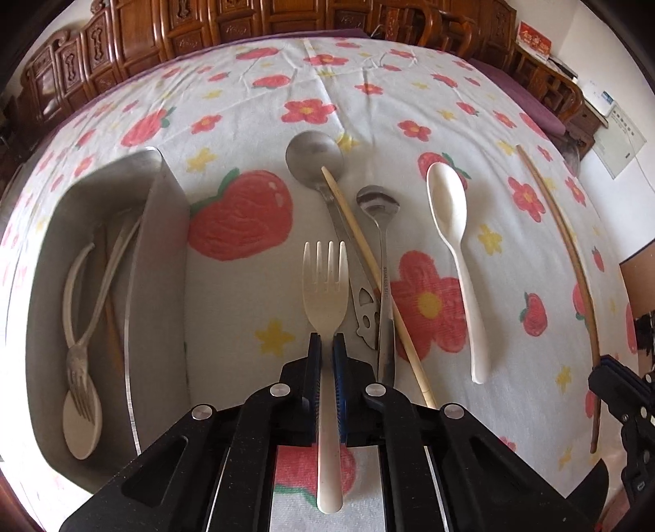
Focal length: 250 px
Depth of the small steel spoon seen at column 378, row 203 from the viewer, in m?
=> 0.170
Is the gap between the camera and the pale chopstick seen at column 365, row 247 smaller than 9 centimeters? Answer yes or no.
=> no
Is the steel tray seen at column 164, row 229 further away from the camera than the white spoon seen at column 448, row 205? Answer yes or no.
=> no
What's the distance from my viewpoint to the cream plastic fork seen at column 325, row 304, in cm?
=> 14.1
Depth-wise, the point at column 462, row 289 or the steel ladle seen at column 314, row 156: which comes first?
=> point at column 462, row 289
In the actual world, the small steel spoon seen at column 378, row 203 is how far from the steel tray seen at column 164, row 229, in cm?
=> 14.0
